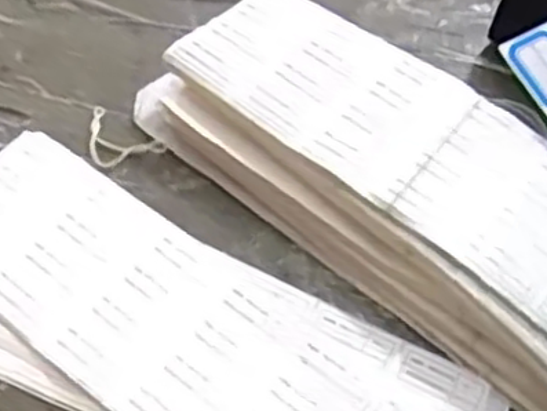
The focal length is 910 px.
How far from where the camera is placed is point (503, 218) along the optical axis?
15.40 inches

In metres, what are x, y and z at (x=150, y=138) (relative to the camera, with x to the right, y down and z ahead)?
(-0.062, -0.034, 0.461)

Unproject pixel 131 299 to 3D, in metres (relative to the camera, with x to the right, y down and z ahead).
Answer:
(-0.063, 0.042, 0.407)

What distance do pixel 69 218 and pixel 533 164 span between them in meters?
0.217

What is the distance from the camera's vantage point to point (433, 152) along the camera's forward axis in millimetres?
414

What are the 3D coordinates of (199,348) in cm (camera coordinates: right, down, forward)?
(-3.2, 6.1, 39.4)

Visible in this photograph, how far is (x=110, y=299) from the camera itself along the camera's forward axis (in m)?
0.407

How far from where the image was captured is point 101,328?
0.400 m

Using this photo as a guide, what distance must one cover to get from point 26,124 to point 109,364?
0.470ft

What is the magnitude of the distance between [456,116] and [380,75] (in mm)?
43

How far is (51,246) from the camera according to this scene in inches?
16.48

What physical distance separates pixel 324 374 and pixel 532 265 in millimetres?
100

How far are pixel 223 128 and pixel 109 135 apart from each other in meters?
0.060

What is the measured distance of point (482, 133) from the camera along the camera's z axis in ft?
1.387

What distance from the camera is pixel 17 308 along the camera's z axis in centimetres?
40.2

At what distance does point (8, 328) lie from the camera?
15.68 inches

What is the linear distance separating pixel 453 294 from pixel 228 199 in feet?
0.402

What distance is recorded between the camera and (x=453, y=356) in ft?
1.322
